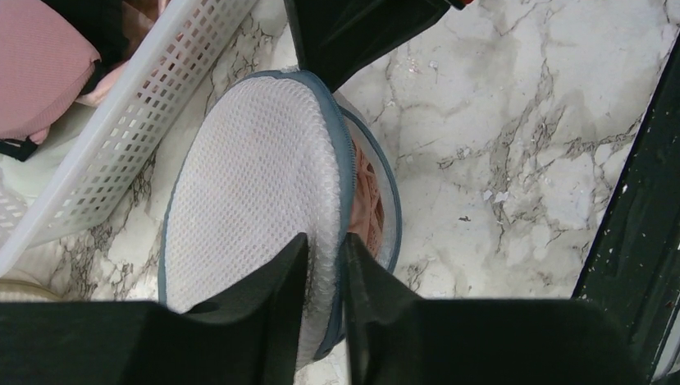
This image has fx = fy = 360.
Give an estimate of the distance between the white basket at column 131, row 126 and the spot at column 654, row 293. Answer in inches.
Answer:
16.1 in.
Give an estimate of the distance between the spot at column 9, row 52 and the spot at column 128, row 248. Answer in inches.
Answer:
7.2 in.
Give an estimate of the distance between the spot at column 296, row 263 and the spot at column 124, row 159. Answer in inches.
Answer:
9.7 in.
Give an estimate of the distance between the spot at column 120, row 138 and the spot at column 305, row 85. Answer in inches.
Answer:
7.4 in.
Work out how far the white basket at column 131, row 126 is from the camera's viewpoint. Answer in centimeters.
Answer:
27.2 cm.
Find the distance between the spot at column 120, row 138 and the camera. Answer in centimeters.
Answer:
26.8 cm.
